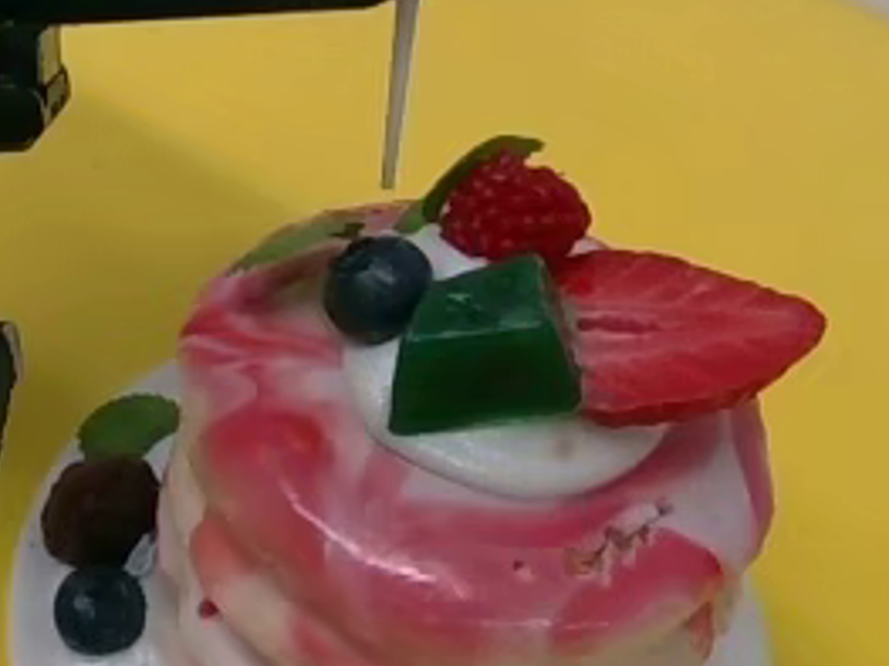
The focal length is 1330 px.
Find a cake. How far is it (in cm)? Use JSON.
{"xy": [468, 502], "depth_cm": 15.8}
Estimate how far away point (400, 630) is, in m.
0.155
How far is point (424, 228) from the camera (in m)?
0.178
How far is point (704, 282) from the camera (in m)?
0.173
